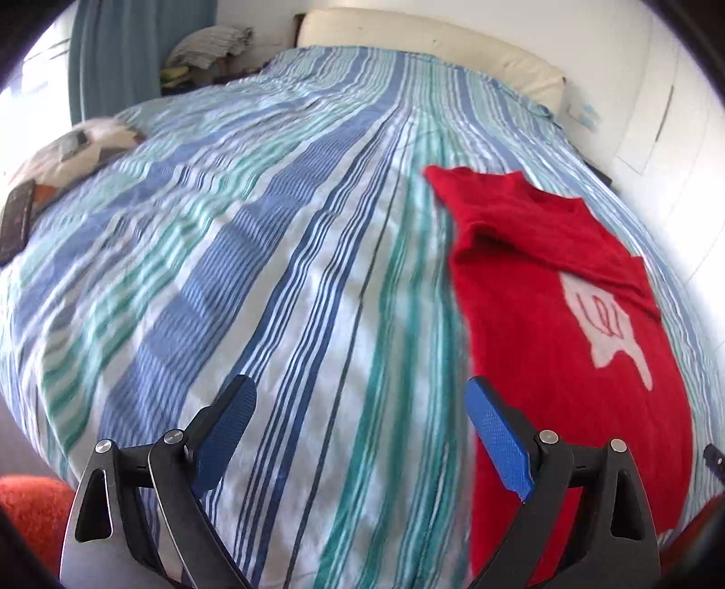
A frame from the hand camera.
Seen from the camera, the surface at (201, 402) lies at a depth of 13.0 cm.
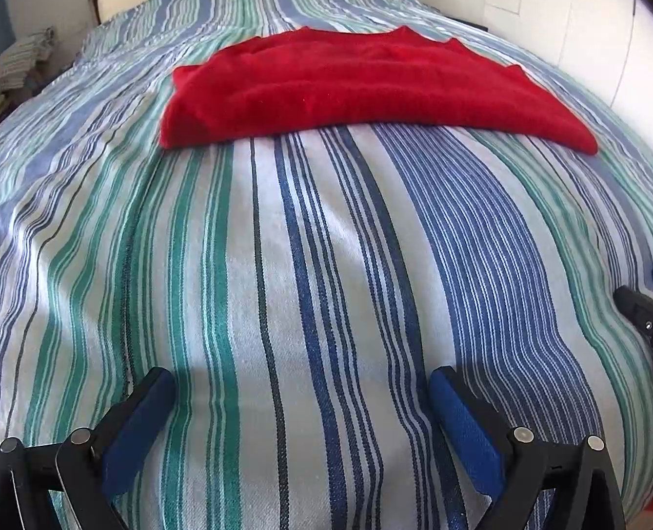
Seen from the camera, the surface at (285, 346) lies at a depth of 9.5 cm.
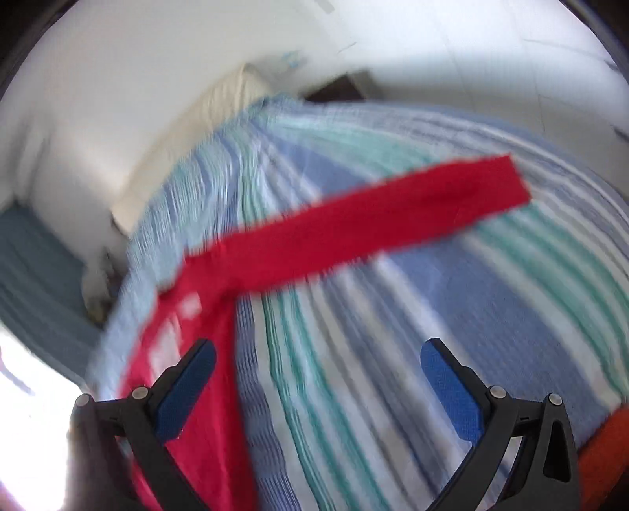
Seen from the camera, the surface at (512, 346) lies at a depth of 8.7 cm.
